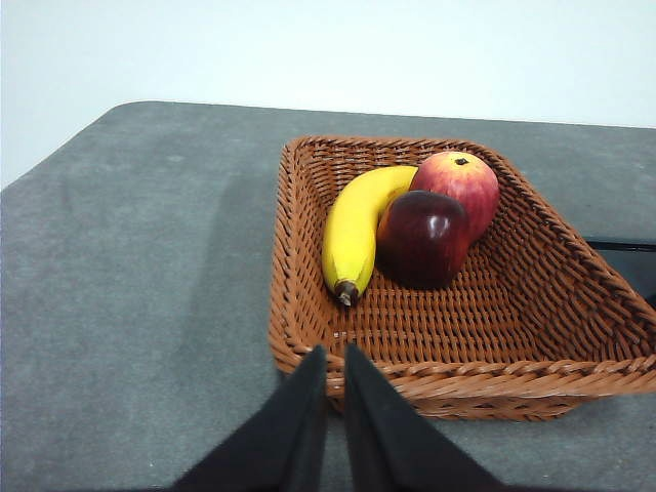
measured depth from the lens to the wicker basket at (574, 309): 11 inches
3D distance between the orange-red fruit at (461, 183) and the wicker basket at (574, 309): 5 inches
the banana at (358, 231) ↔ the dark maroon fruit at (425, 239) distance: 2 inches
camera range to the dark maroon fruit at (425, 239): 12 inches
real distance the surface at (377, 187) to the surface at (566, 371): 8 inches
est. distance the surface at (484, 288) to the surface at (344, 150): 7 inches
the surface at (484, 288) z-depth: 13 inches
